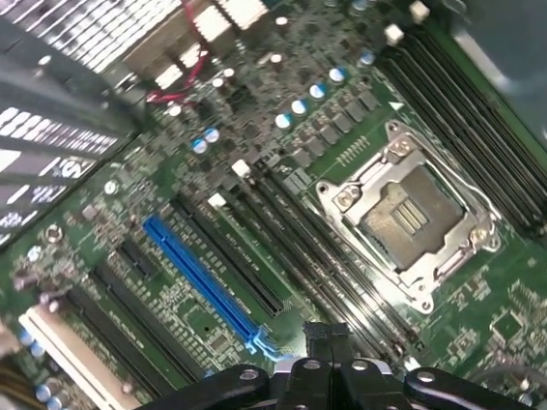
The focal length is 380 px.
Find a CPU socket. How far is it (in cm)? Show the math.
Position in the image: (404, 210)
Endpoints: (362, 165), (461, 264)
Apparent size = sqrt((461 - 362)^2 + (264 - 165)^2) = 140 px
Physical size ≈ 8.4 cm
Distance from the camera = focal length * physical size / apparent size = 380 * 8.4 / 140 = 22.8 cm
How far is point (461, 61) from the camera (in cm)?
23.2
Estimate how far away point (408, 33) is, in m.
0.216
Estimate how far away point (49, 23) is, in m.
0.139
